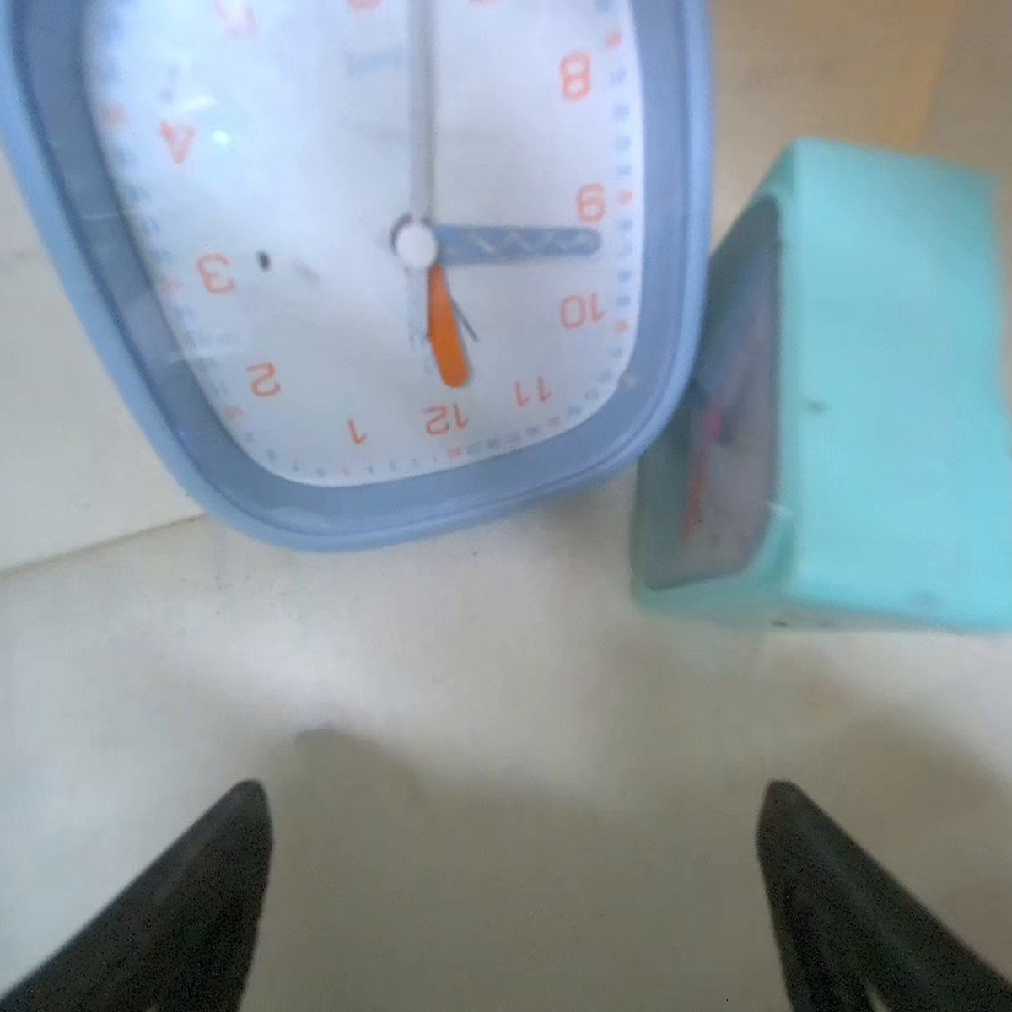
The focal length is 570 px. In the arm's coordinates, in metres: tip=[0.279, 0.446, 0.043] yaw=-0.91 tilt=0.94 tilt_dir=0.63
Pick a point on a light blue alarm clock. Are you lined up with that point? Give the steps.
Light blue alarm clock: at (374, 208)
Going straight down, the gripper lands at: (514, 817)
Gap right in the picture: about -0.025 m
Gap up in the picture: about 0.077 m
Picture right, in the arm's axes = (cos(yaw), sin(yaw)) = (cos(-0.91), sin(-0.91)) = (0.614, -0.790)
Picture up, in the arm's axes = (-sin(yaw), cos(yaw)) = (0.790, 0.614)
Move = gap right * picture right + gap up * picture up = -0.025 * (0.614, -0.790) + 0.077 * (0.790, 0.614) = (0.045, 0.067) m
New position = tip + move = (0.279, 0.446) + (0.045, 0.067) = (0.324, 0.513) m
Distance to move = sqrt(0.045^2 + 0.067^2) = 0.081 m
Lined up (within 0.02 m)? 0.081 >= 0.02, so no
